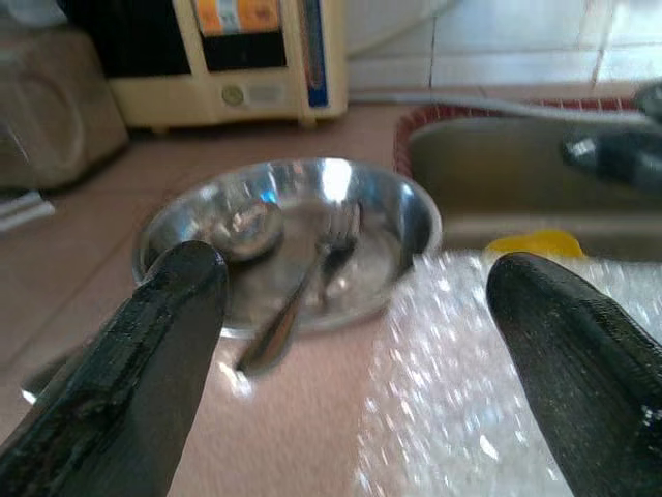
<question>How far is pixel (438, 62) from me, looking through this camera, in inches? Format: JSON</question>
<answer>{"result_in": 19.7}</answer>
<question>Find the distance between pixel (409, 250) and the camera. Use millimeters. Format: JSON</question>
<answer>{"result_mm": 225}</answer>
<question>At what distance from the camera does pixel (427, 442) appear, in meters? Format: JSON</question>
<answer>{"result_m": 0.130}</answer>
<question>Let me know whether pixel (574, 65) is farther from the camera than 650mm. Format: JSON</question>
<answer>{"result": false}</answer>
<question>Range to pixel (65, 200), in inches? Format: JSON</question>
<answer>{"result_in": 13.1}</answer>
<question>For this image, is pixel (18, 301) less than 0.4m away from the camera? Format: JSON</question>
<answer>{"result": true}</answer>
